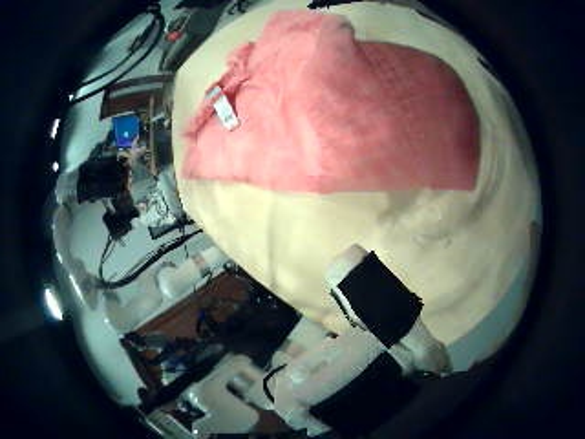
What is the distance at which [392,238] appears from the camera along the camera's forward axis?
6.05 inches

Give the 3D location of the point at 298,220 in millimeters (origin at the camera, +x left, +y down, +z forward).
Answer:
(-18, 8, 233)

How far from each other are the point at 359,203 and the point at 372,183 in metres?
0.039

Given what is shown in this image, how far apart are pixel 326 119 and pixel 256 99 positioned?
0.121m

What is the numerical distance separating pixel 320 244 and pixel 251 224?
0.173 meters

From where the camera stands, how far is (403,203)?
134 millimetres

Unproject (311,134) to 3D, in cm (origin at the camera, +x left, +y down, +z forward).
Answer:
(-2.8, -9.7, 14.8)

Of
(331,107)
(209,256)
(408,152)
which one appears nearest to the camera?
(408,152)

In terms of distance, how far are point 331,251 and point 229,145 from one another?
27.6cm

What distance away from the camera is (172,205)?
1.167 m

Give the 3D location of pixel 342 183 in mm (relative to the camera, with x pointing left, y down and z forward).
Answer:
(-64, -37, 153)

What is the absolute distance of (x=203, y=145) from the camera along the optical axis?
0.305 meters

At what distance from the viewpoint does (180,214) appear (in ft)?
4.162

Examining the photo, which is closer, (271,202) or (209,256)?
(271,202)

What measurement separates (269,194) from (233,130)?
145 millimetres

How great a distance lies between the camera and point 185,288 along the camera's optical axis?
0.391 m

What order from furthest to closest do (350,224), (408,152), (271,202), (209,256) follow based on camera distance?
1. (209,256)
2. (271,202)
3. (350,224)
4. (408,152)

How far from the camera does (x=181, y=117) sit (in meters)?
0.378

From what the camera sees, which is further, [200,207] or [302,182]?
[200,207]

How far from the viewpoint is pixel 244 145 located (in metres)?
0.223

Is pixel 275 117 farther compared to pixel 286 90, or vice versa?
pixel 275 117

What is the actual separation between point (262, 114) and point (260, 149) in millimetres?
55

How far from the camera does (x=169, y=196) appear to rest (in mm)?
1104
